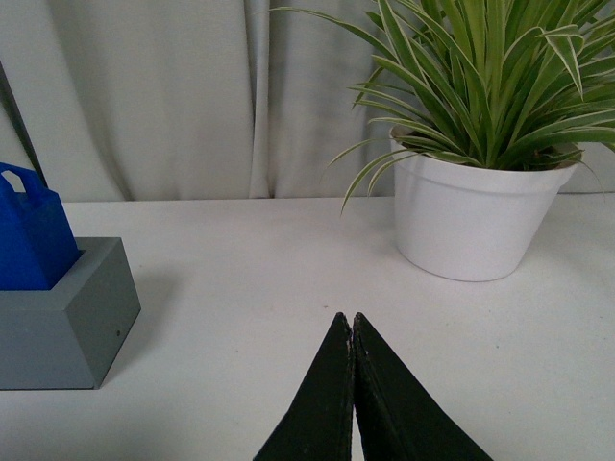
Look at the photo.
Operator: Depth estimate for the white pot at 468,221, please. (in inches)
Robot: It's 14.2 in away.
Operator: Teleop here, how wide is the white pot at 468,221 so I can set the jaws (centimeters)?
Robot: 14.3 cm wide.
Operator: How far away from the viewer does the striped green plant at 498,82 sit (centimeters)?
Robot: Close to 31.9 cm.
